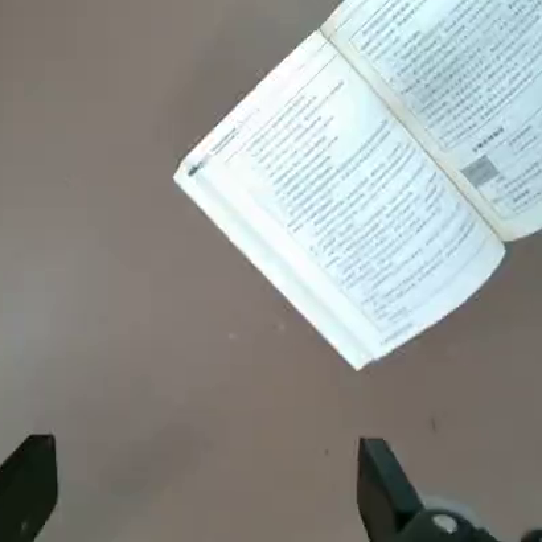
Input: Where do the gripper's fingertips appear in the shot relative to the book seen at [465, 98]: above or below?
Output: Below.
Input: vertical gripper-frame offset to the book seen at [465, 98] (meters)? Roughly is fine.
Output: Up: 0.16 meters.
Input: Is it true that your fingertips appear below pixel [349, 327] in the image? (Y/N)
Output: Y.
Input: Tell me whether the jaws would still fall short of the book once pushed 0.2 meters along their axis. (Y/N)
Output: Y.
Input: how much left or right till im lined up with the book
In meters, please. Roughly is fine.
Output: Right: 0.18 meters.
